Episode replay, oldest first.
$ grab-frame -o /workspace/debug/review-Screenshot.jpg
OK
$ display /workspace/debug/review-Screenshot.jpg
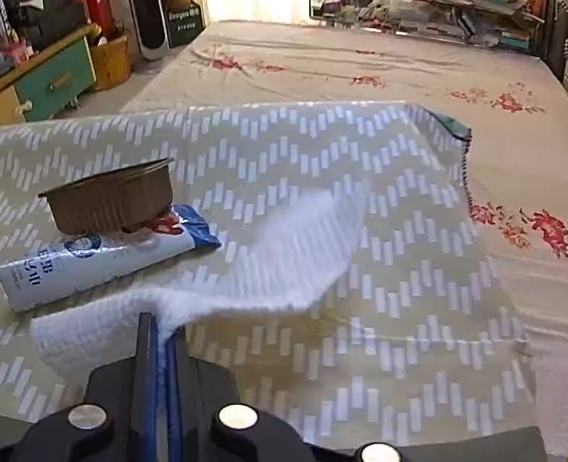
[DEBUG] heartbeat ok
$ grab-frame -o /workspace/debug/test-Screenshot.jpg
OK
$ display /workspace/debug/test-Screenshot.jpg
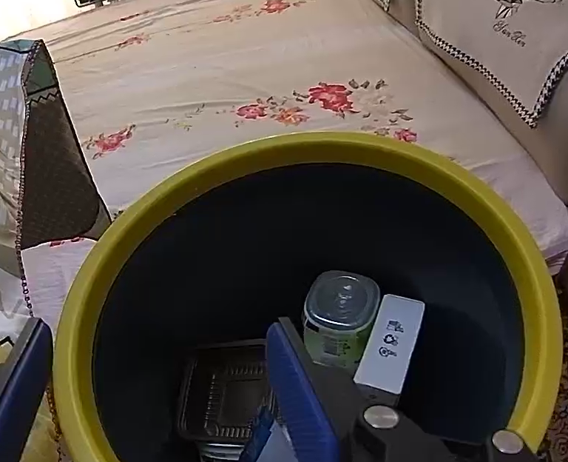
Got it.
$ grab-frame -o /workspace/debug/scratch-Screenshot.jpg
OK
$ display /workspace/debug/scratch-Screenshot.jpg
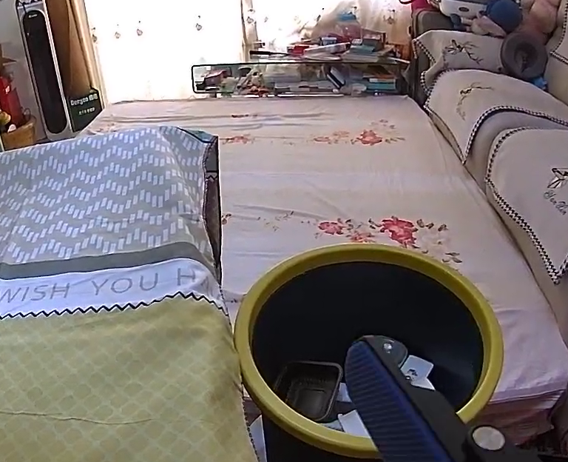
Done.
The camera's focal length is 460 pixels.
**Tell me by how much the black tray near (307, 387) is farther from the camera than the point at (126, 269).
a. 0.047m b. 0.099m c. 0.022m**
b. 0.099m

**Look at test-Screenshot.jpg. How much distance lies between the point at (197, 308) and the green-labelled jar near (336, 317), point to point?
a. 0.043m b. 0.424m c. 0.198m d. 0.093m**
d. 0.093m

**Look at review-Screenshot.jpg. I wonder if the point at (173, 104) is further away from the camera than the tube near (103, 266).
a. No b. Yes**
b. Yes

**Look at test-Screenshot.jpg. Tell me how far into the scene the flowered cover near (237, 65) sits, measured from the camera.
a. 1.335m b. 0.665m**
a. 1.335m

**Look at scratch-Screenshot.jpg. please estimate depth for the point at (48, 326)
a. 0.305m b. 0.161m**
a. 0.305m

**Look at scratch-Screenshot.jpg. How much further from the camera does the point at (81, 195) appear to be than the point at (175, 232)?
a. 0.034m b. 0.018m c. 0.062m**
c. 0.062m

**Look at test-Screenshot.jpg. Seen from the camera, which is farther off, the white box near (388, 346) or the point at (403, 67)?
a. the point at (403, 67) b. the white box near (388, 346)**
a. the point at (403, 67)

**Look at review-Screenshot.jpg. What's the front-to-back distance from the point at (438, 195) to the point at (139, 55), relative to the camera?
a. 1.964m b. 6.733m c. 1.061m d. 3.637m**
a. 1.964m

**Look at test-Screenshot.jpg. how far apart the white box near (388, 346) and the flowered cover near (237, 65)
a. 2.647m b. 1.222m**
b. 1.222m

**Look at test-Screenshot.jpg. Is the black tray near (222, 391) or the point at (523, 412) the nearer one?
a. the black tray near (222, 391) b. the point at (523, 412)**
b. the point at (523, 412)

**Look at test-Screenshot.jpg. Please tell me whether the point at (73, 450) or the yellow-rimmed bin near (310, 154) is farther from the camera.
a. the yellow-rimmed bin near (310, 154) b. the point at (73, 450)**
a. the yellow-rimmed bin near (310, 154)

